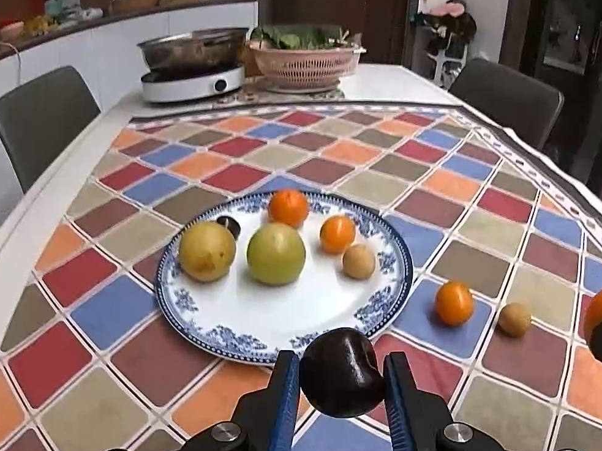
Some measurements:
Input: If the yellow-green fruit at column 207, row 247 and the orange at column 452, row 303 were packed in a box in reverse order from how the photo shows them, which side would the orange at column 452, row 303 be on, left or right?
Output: left
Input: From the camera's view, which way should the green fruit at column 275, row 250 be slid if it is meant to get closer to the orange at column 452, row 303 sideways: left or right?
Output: right
